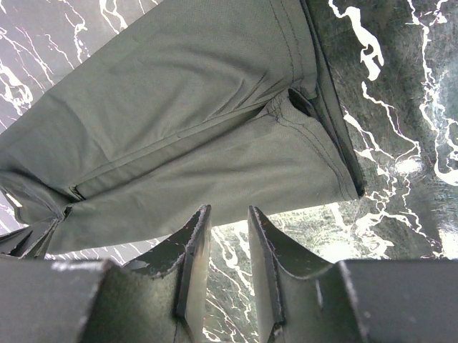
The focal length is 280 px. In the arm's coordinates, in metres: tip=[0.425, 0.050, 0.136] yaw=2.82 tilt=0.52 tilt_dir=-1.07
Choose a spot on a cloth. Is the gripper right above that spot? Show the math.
Cloth: at (207, 105)
Spot straight below the gripper: (283, 131)
Error right in the picture ~ -0.073 m
Error up in the picture ~ 0.017 m
Picture right, in the arm's axes = (cos(yaw), sin(yaw)) = (cos(2.82), sin(2.82)) = (-0.949, 0.316)
Picture up, in the arm's axes = (-sin(yaw), cos(yaw)) = (-0.316, -0.949)
Move = error right * picture right + error up * picture up = -0.073 * (-0.949, 0.316) + 0.017 * (-0.316, -0.949) = (0.064, -0.039) m
New position = tip + move = (0.425, 0.050) + (0.064, -0.039) = (0.489, 0.011) m
Distance to move = sqrt(0.064**2 + (-0.039)**2) = 0.075 m
Lined up (within 0.02 m)? 0.075 >= 0.02, so no
